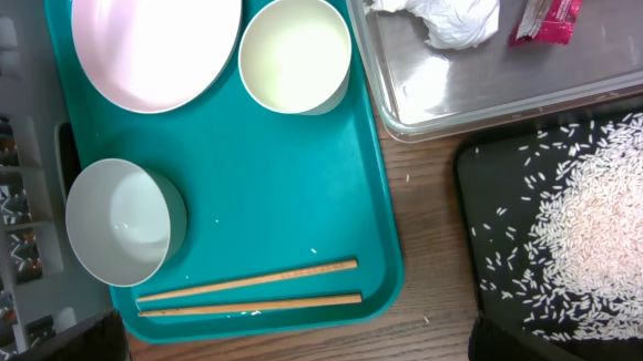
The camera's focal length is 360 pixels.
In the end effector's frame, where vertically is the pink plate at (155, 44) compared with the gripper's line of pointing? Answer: up by 6.2 cm
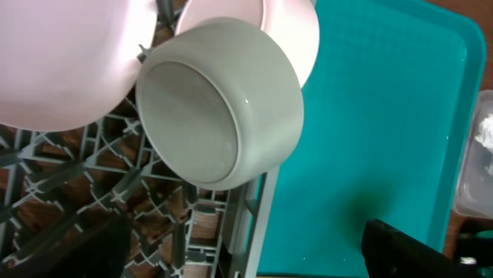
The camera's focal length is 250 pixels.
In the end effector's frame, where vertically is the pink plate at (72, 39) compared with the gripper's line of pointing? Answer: up by 5.9 cm
